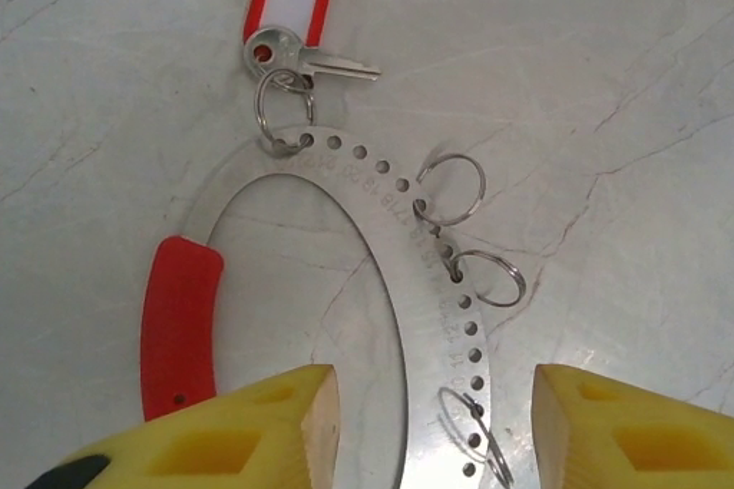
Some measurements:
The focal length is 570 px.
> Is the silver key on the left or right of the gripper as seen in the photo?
Left.
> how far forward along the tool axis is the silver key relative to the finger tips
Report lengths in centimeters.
About 10.0 cm.
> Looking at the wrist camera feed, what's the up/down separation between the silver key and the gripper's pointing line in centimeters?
3.5 cm up.
